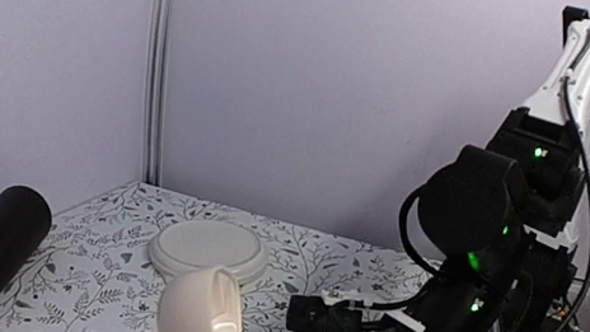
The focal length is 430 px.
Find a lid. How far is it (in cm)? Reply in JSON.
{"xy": [195, 244], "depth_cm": 63.7}
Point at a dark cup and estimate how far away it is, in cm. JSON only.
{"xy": [17, 220], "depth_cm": 51.2}
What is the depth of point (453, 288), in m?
0.287
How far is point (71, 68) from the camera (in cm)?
66.9
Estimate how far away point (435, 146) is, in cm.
74.6
